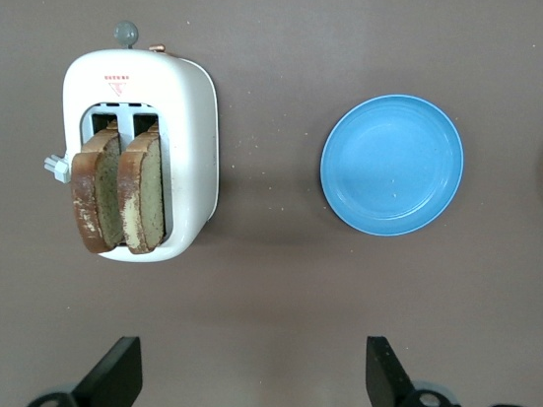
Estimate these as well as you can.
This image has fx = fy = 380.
1. What is the lateral distance, with direction, from the gripper tips to the bread at <95, 166> (centimetres)? No need to be exact. Leave out the unit. Use signs: + is right.
-15
2. How far past the fingertips, in the pointing direction, is the bread at <95, 166> (centimetres)? No need to be exact. Leave out the unit.
17
3. Identify whether the blue plate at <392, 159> is left or right of the gripper in the image.
right
